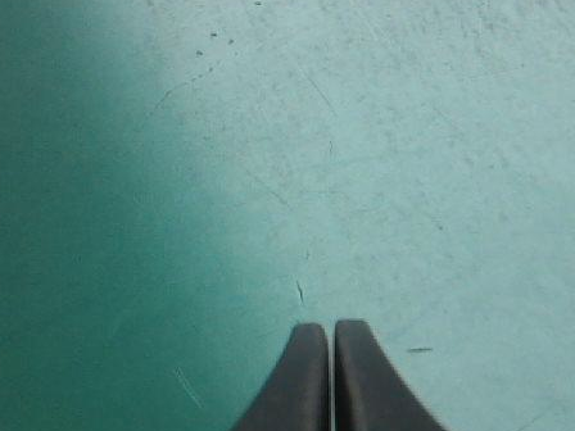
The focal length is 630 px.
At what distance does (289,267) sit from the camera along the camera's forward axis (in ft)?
0.84

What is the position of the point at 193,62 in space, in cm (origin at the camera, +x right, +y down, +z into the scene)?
(-4.6, -7.5, 31.3)

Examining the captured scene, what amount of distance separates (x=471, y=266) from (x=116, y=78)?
19.0 centimetres

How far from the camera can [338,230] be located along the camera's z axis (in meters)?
0.26

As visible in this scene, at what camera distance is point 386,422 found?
8.1 cm

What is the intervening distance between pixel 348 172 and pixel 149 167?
3.48 inches

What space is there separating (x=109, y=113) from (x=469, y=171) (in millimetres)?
167

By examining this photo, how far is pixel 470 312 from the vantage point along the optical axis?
0.24 metres

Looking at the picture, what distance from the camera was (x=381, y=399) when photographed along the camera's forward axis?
87 millimetres

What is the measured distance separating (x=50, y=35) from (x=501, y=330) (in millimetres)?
260

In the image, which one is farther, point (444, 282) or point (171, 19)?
point (171, 19)

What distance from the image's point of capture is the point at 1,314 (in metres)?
0.26

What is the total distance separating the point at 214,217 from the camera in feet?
0.89

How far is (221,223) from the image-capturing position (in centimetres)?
26.8

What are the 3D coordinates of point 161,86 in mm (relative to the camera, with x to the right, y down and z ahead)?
(-60, -62, 308)

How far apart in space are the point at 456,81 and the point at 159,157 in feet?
0.46

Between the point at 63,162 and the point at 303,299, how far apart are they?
0.421 ft

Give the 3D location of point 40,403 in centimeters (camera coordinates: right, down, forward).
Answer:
(-9.0, 6.8, 24.1)

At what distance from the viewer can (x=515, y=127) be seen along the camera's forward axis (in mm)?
276
